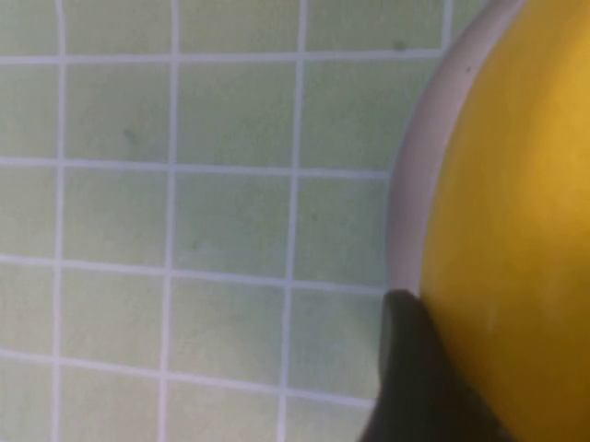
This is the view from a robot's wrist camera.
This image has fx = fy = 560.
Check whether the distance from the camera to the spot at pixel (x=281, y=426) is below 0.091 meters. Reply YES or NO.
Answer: NO
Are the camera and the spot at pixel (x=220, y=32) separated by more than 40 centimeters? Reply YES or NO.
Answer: NO
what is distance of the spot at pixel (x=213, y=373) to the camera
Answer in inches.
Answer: 8.5
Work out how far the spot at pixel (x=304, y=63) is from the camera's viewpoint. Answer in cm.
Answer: 19.6
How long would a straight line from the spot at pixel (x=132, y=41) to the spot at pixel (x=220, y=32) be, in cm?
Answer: 3.6
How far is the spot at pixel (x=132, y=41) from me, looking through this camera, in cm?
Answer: 21.1
